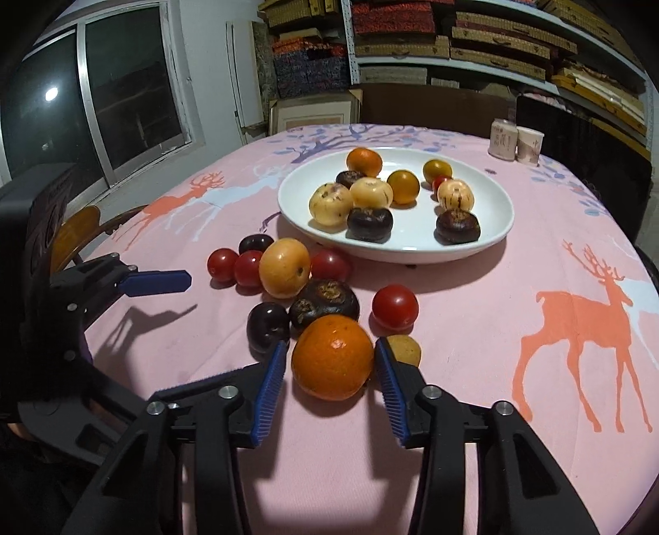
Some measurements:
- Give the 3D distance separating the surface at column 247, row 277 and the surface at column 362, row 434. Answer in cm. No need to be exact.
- about 14 cm
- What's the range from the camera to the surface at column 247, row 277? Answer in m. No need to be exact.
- about 0.19 m
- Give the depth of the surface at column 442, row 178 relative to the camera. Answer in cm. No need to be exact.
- about 26 cm
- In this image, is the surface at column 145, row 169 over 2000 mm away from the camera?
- no
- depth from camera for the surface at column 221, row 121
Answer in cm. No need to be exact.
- about 124 cm
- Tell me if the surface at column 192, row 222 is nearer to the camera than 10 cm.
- no
